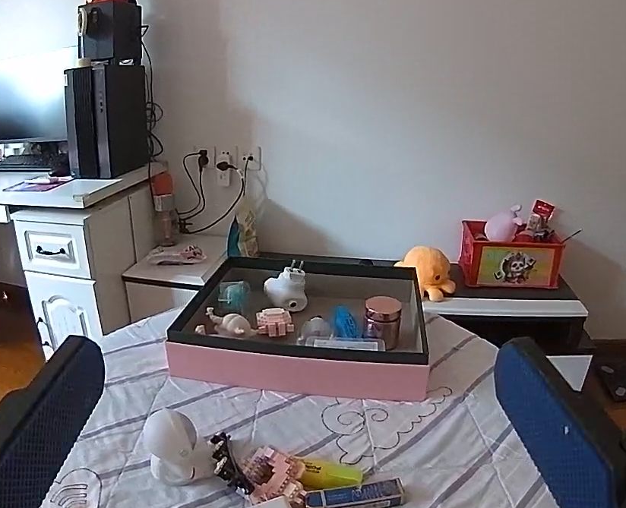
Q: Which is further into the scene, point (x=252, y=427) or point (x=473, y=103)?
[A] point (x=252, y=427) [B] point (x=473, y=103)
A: [B]
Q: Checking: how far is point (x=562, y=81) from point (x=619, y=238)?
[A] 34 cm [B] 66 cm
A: [B]
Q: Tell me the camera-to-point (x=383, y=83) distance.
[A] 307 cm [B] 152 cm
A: [B]
